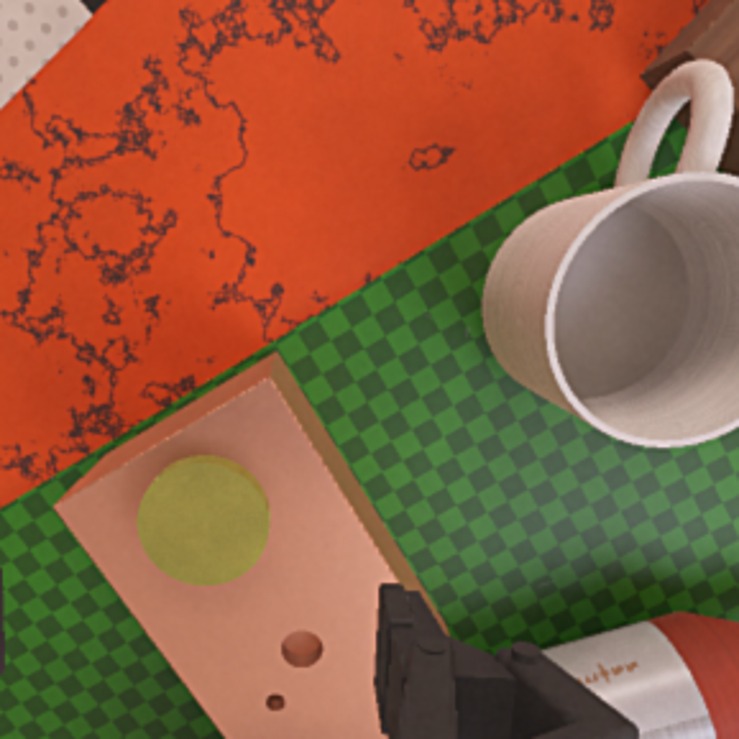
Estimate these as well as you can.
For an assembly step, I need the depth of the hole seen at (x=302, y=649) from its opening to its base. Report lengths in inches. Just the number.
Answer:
0.3
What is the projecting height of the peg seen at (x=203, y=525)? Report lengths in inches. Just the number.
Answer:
0.3
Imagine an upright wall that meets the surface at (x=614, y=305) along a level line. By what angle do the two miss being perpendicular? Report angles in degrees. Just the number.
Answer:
0
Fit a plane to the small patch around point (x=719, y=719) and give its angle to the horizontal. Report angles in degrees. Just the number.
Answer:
14
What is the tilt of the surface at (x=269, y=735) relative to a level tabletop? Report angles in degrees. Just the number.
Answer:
0
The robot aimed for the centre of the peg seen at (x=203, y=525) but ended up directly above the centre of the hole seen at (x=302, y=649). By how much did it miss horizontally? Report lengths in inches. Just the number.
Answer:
2.3
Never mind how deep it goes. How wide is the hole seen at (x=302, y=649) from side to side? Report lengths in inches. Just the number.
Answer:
0.6
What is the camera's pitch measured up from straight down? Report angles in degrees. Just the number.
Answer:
11
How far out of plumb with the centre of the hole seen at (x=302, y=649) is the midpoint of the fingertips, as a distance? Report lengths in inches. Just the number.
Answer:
2.3
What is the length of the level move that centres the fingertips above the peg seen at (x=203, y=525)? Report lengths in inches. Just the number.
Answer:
0.4
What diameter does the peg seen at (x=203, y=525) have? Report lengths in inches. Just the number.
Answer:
1.6
